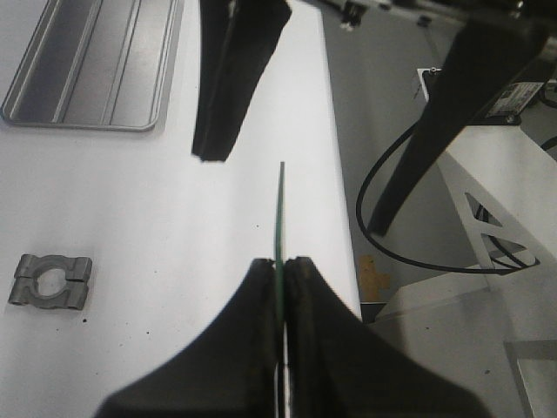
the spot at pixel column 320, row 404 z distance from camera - 7 centimetres.
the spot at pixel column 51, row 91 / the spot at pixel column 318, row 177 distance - 28 centimetres.
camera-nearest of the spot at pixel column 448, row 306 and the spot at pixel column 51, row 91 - The spot at pixel column 51, row 91.
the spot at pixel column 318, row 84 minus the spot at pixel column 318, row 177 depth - 7 centimetres.
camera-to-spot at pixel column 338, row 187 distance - 41 centimetres.
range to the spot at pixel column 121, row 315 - 33 centimetres.
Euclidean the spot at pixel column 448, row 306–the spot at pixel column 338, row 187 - 40 centimetres.
